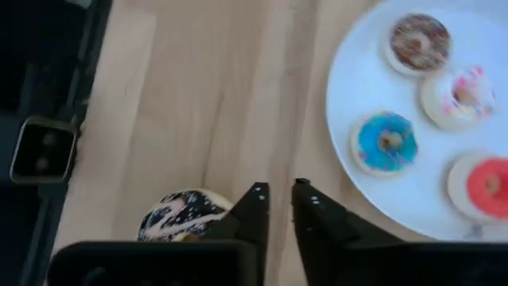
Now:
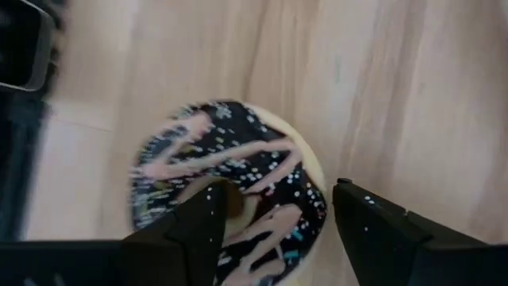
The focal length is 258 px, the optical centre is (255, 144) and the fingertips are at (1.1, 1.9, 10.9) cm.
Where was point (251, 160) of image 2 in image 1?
[207, 224]
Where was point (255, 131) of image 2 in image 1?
[208, 208]
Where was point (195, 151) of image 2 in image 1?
[175, 220]
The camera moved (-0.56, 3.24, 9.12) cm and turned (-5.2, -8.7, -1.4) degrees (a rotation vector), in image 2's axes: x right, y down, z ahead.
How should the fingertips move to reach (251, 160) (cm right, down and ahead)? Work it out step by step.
In image 1: (207, 224)
Lens distortion: small
Corrected for the turn = (207, 224) rotated by (5.2, 8.7, 1.4) degrees = (246, 197)
Disparity in y = 197 - 160 = 37 px
Pixels from centre = 197 - 144 = 53 px
Depth = (focal length · move down - pixels from centre · move ahead) / disparity = (258 · 3.24 - 53 · 9.12) / 37 = (835.92 - 483.36) / 37 = 352.56 / 37 = 9.5 cm
Right of the camera = (x - centre x) · depth / focal length = (251 - 255) · 9.5 / 258 = -0.1 cm
Down from the camera = (y - centre y) · depth / focal length = (160 - 144) · 9.5 / 258 = 0.6 cm
From the fingertips = (right, down, depth) - fingertips = (-0.1, 0.6, 9.5) - (1.1, 1.9, 10.9) = (-1.2, -1.3, -1.4) cm
Is that point where the fingertips would close? maybe
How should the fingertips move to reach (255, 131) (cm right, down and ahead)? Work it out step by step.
In image 1: (208, 208)
Lens distortion: small
Corrected for the turn = (208, 208) rotated by (5.2, 8.7, 1.4) degrees = (247, 182)
Disparity in y = 182 - 131 = 51 px
Pixels from centre = 182 - 144 = 38 px
Depth = (focal length · move down - pixels from centre · move ahead) / disparity = (258 · 3.24 - 38 · 9.12) / 51 = (835.92 - 346.56) / 51 = 489.36 / 51 = 9.6 cm
Right of the camera = (x - centre x) · depth / focal length = (255 - 255) · 9.6 / 258 = 0.0 cm
Down from the camera = (y - centre y) · depth / focal length = (131 - 144) · 9.6 / 258 = -0.5 cm
From the fingertips = (right, down, depth) - fingertips = (0.0, -0.5, 9.6) - (1.1, 1.9, 10.9) = (-1.1, -2.4, -1.3) cm
Is that point where the fingertips would close? no
